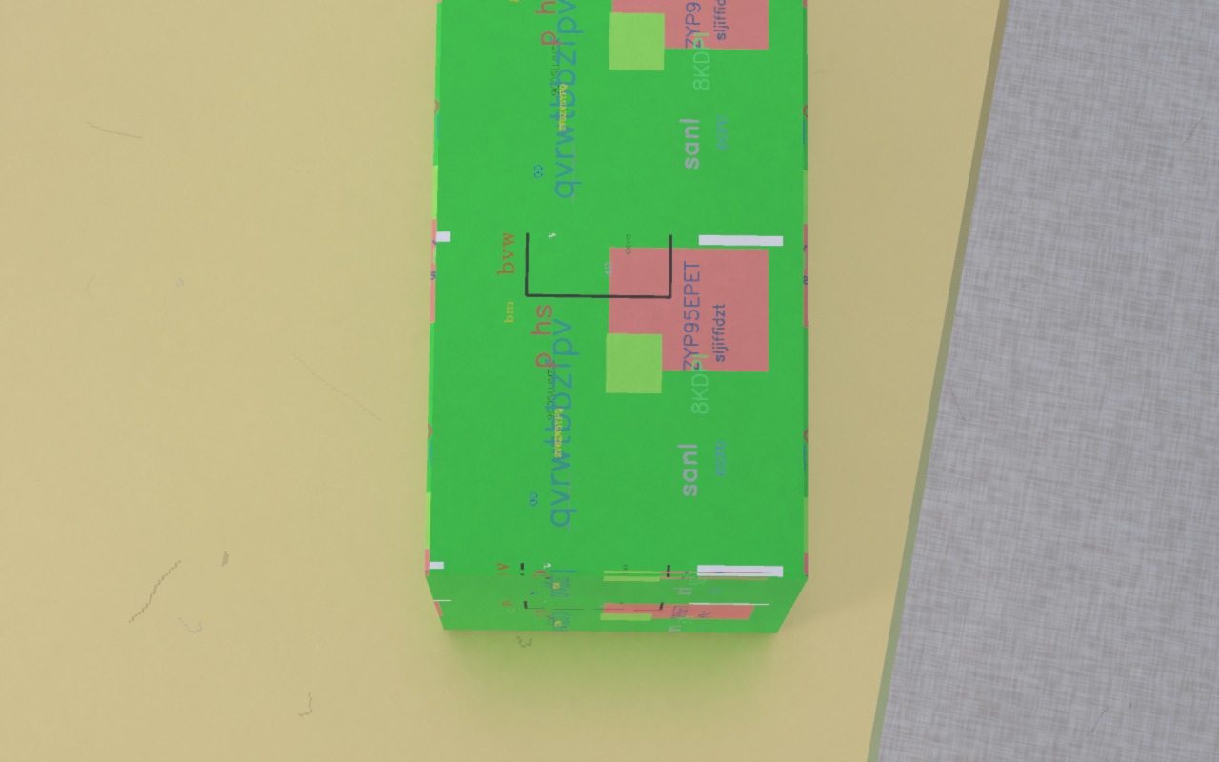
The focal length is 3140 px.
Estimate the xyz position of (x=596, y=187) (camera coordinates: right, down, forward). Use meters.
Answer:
(-0.002, -0.032, 0.519)

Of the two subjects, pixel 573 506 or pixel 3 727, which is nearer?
pixel 573 506

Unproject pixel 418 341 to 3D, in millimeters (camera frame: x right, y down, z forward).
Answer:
(-36, -7, 596)

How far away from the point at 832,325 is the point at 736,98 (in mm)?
86

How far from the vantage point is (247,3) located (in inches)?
23.95

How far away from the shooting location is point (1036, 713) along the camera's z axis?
1.396 metres

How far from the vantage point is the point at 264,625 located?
1.920 ft

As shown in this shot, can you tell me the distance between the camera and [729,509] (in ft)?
1.671

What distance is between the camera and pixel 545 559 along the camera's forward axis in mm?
507

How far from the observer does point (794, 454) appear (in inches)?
20.13

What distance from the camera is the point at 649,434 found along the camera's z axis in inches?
20.14

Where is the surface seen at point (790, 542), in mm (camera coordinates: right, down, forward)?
(29, 26, 508)

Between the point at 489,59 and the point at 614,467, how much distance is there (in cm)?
7.2

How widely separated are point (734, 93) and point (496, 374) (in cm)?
6.2

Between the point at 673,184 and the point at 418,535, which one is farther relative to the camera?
the point at 418,535

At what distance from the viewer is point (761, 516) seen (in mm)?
509

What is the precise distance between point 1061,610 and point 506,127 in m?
0.922

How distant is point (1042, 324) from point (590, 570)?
3.103ft

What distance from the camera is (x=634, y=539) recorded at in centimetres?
50.8

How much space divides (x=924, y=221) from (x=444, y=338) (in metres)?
0.126
